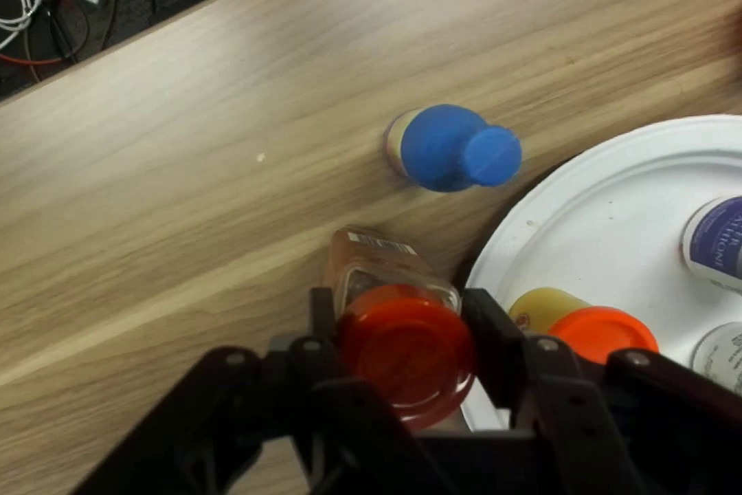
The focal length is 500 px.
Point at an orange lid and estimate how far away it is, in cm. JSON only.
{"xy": [405, 342], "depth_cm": 14.9}
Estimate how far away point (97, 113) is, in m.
0.24
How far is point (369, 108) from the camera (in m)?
0.24
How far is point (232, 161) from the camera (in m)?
0.25
